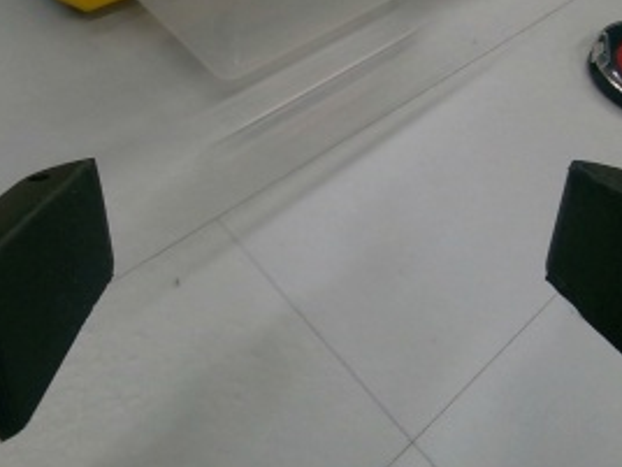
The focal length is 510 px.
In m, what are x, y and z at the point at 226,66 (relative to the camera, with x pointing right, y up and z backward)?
(-0.030, 0.058, -0.174)

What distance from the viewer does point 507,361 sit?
0.510ft

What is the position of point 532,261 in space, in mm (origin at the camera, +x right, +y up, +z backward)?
(77, -10, -176)

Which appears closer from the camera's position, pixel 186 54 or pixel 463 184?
pixel 463 184

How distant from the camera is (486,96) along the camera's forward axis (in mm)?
219

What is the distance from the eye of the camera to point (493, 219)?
0.18m

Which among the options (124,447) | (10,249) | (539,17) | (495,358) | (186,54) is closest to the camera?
(10,249)

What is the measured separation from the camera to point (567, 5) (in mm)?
262

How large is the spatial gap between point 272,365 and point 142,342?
0.127 ft

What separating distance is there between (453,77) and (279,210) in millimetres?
107

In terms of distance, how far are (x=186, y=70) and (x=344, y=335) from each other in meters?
0.13

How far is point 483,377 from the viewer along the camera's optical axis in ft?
0.50

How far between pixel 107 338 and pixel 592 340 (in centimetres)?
15.0

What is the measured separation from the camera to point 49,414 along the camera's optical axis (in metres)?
0.13

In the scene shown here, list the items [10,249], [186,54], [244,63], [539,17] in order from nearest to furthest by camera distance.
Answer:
[10,249] → [244,63] → [186,54] → [539,17]

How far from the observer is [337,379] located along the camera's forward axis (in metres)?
0.15

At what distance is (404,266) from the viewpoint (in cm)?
17.0

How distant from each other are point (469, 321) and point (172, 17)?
147 mm

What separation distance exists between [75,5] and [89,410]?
6.61 inches

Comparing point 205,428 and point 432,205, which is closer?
point 205,428

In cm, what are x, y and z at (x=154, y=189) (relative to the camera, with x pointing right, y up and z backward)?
(-5.5, 1.6, -17.6)

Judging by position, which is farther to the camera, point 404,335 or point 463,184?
point 463,184

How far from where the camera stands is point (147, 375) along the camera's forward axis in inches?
5.58
